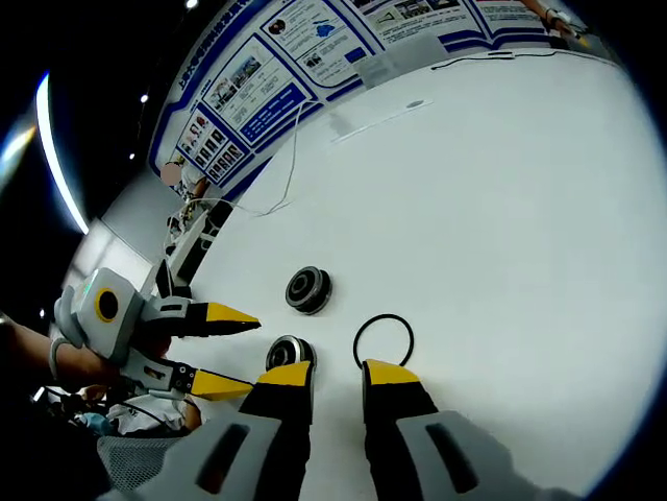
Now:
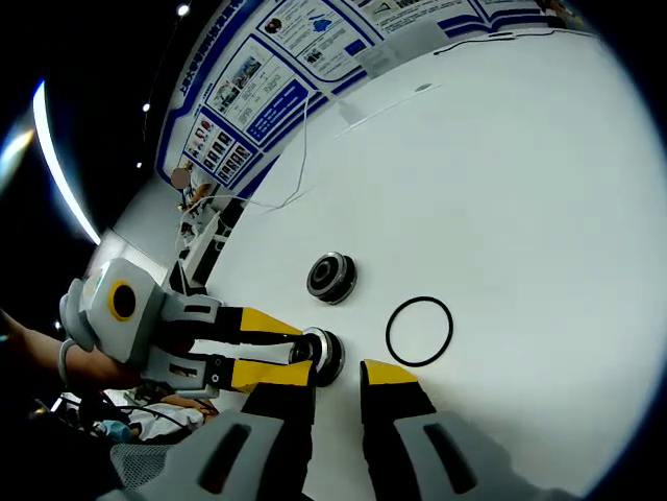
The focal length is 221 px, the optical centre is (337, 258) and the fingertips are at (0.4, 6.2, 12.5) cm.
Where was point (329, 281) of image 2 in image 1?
[306, 293]
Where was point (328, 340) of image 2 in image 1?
[302, 348]
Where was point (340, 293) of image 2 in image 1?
[315, 305]
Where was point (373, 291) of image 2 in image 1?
[345, 305]
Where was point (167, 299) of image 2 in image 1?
[145, 304]
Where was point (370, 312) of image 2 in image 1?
[341, 324]
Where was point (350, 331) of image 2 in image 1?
[322, 340]
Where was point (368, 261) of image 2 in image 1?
[343, 276]
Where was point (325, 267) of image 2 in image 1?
[303, 280]
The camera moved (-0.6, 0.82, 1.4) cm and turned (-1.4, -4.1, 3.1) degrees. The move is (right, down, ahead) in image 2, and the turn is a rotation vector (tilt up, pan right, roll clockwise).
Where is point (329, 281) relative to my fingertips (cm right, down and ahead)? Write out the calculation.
In image 1: (306, 293)
Lens distortion: small
With the camera's turn undone = (306, 293) rotated by (1.4, 4.1, -3.1) degrees = (324, 288)
Parallax in y = 288 - 281 = 7 px, too small to triangulate
Estimated depth ≈ 17.3 cm
Right of the camera = (x - centre x) × depth / focal length = (329 - 337) × 17.3 / 221 = -0.6 cm
Down from the camera = (y - centre y) × depth / focal length = (281 - 258) × 17.3 / 221 = 1.8 cm
Offset = (right, down, depth) - fingertips = (-0.6, 1.8, 17.3) - (0.4, 6.2, 12.5) = (-1.0, -4.4, 4.8) cm
Between the fingers? no
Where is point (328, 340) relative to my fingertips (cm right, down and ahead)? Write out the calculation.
In image 1: (302, 348)
Lens distortion: small
With the camera's turn undone = (302, 348) rotated by (1.4, 4.1, -3.1) degrees = (323, 342)
Parallax in x = 323 - 328 = -5 px, too small to triangulate
Estimated depth ≈ 14.5 cm
Right of the camera ≈ -0.6 cm
Down from the camera ≈ 5.7 cm
Offset = (right, down, depth) - fingertips = (-0.6, 5.7, 14.5) - (0.4, 6.2, 12.5) = (-1.0, -0.5, 2.0) cm
Between the fingers? no
